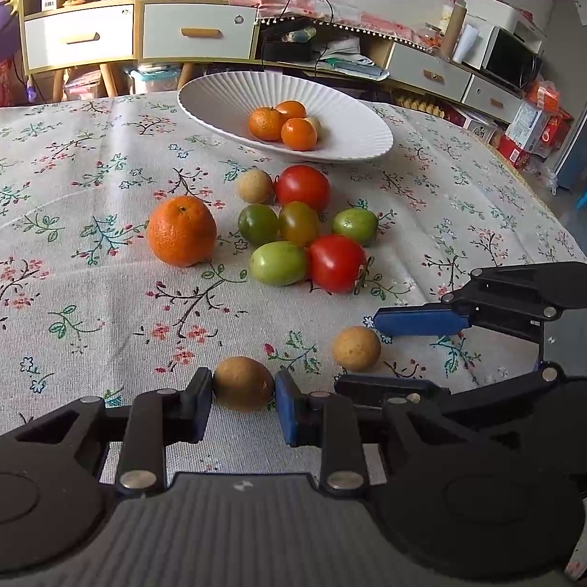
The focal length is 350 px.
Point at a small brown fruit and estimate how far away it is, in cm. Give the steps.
Pixel: (244, 383)
Edges: (242, 356), (246, 412)
Span in pixels = √((246 - 242)² + (412 - 356)²) = 56 px
Actual span ≈ 2.5 cm
Depth = focal length · actual span / span in pixels = 350 · 2.5 / 56 = 15.6 cm
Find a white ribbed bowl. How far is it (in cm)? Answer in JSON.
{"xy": [206, 100], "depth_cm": 30.7}
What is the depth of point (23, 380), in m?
0.151
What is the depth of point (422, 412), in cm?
8.5
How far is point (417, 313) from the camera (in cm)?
17.4
